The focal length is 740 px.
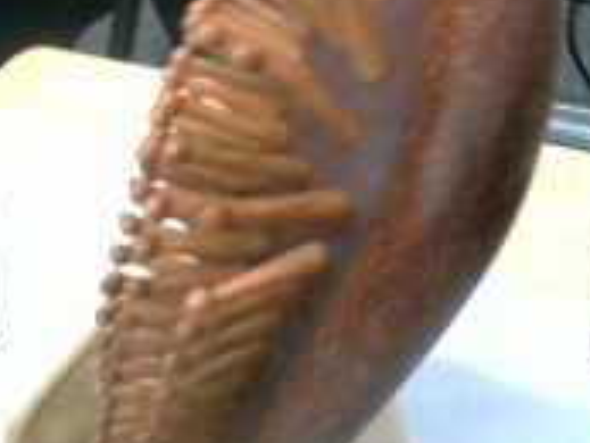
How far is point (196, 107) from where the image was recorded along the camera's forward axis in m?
0.11

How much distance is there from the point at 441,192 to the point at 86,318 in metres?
0.29

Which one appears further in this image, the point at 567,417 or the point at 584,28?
the point at 584,28

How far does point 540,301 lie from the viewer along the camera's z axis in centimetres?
30.0

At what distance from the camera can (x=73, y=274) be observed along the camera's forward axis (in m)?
0.37

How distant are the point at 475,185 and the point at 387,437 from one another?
0.12 metres

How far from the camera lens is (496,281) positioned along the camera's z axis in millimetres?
312

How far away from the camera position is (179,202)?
0.11 meters

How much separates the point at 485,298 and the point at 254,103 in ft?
0.72

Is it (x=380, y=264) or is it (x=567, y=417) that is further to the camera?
(x=567, y=417)

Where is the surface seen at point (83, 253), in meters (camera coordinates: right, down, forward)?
(-0.111, 0.017, 0.380)

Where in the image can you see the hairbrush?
(349,226)

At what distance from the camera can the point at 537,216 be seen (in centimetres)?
35.1

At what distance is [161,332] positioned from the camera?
0.364 feet

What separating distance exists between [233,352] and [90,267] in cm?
28.4

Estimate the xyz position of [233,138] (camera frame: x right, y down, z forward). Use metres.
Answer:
(-0.009, -0.012, 0.109)

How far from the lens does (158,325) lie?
0.365ft

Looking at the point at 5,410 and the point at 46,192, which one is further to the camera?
the point at 46,192
